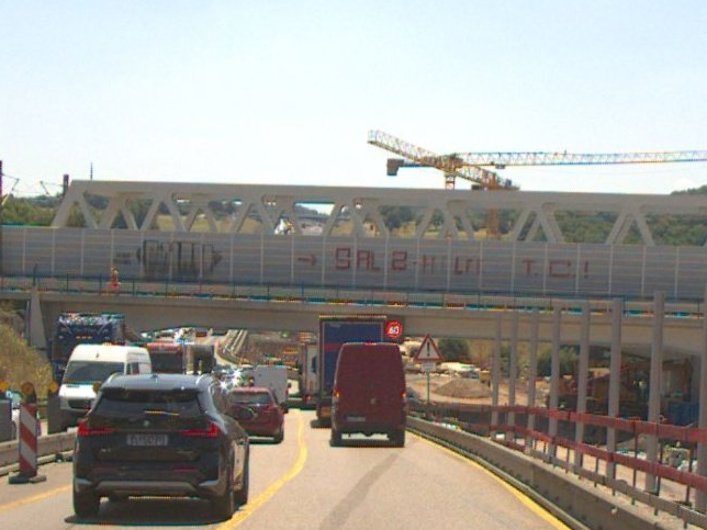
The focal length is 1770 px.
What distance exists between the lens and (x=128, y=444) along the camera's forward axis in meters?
19.2

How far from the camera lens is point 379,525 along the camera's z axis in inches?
766

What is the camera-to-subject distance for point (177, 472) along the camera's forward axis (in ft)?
62.9

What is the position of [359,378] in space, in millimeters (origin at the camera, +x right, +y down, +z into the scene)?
(169, 2850, 46598)

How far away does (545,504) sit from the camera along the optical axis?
2346 cm

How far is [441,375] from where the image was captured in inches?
2595

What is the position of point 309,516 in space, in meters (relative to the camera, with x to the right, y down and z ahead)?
(-0.52, 2.77, 20.35)

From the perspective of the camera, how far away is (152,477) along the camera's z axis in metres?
19.1

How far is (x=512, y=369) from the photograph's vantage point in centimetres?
6682

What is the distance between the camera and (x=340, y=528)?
19024mm

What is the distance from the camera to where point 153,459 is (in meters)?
19.2
